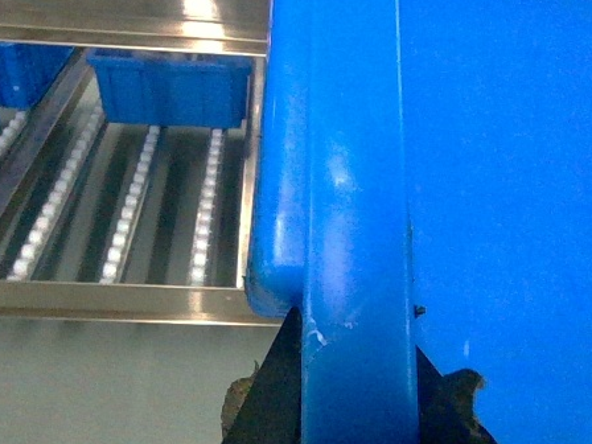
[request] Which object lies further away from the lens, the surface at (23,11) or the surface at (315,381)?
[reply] the surface at (23,11)
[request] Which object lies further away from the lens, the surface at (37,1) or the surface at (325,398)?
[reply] the surface at (37,1)
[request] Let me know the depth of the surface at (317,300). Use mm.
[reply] approx. 72 mm
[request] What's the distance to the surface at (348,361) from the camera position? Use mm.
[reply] approx. 69 mm
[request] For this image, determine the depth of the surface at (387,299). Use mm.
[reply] approx. 72 mm
